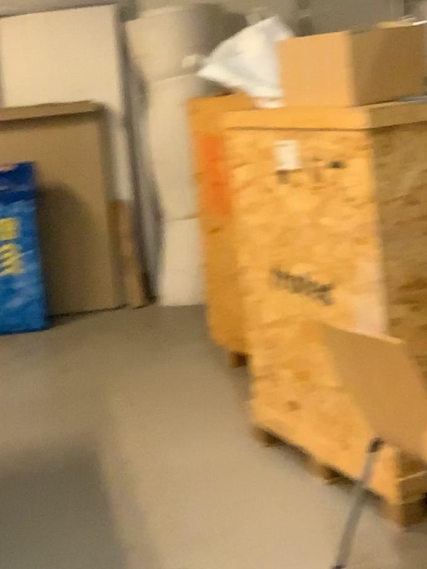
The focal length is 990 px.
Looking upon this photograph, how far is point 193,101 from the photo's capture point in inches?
152

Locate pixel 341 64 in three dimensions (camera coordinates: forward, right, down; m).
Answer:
(3.28, 0.43, -0.74)

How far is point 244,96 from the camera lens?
3.65 m

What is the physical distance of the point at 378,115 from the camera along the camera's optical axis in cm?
319

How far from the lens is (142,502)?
12.2 ft

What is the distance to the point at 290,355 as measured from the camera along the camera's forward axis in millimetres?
3585

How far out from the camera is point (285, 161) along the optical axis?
11.2 feet

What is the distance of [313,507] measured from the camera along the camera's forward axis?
140 inches

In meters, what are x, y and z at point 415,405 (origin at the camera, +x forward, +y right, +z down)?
(2.70, 0.54, 0.32)

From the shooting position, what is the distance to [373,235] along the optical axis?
3.23 m

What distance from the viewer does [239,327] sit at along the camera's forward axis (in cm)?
411
